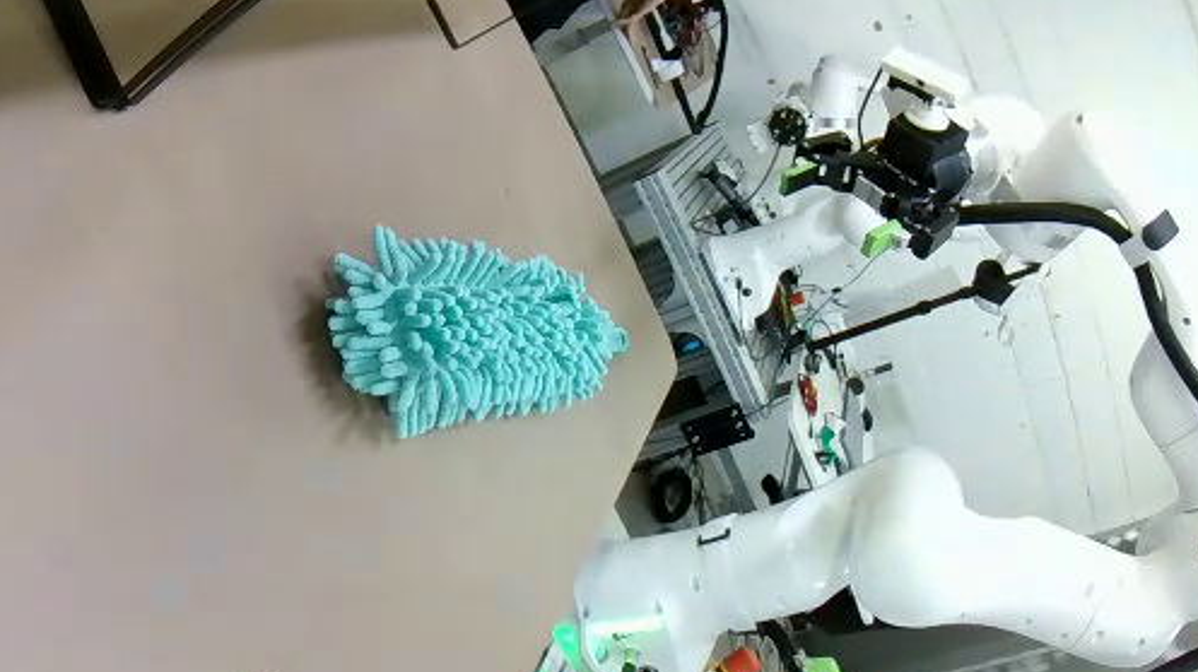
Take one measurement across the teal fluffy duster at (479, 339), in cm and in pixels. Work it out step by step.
True size ≈ 11.0 cm
Endpoints: (461, 244), (493, 414)
Apparent size = √((493 − 461)² + (414 − 244)²) = 173 px
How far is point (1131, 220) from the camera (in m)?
0.649
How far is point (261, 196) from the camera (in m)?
0.439
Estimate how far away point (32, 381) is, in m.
0.297
